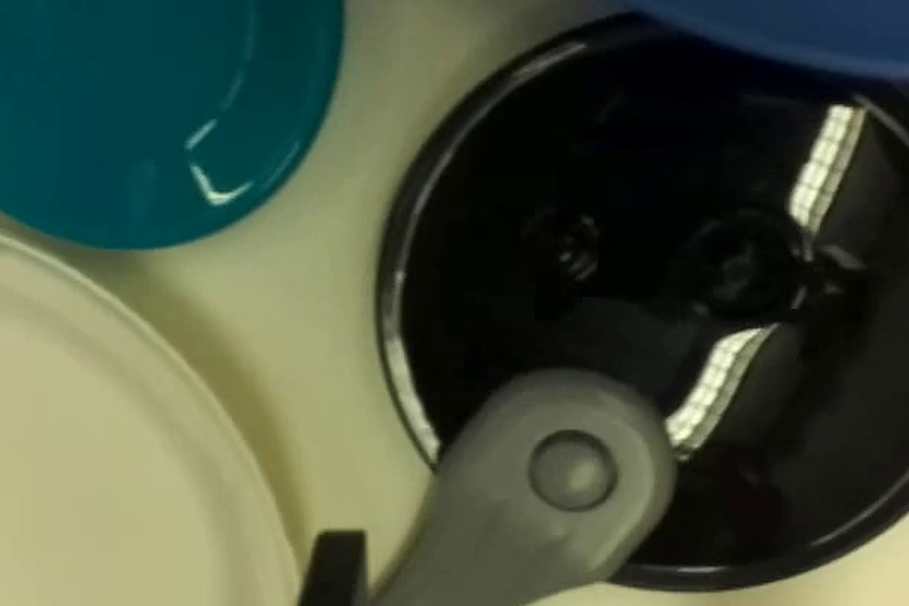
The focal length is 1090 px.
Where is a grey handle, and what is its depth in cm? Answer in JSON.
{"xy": [519, 522], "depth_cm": 22.5}
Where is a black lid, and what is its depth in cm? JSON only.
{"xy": [678, 287], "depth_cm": 21.2}
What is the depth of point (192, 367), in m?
0.248
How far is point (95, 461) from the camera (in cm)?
26.2
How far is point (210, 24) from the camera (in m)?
0.212
